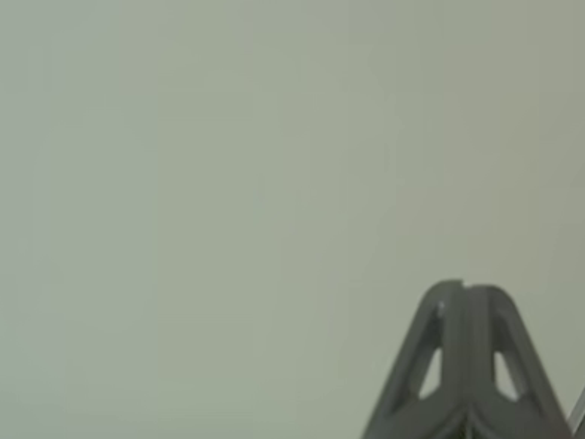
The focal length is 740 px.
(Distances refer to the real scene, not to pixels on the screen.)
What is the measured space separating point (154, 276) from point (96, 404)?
0.23m

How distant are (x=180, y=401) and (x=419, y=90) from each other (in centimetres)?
53.1

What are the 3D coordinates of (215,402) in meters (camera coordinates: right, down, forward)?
(-0.100, 0.247, 1.009)

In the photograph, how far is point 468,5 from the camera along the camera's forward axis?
0.72 metres

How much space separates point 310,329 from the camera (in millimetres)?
934

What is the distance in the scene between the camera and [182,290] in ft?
3.03

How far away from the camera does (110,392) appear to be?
3.324 ft

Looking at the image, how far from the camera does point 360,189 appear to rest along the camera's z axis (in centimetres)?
83.2

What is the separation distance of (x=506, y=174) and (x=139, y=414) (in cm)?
58.8

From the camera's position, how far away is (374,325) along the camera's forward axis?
3.019 feet

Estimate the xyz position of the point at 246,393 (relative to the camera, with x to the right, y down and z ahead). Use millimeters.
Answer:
(-58, 234, 997)

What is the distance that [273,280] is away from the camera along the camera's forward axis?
0.90 meters

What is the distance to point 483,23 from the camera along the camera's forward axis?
0.72m

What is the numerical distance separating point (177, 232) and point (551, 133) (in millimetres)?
442

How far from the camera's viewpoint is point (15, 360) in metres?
1.00

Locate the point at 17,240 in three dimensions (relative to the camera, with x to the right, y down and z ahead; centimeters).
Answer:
(-30.8, 2.5, 91.0)
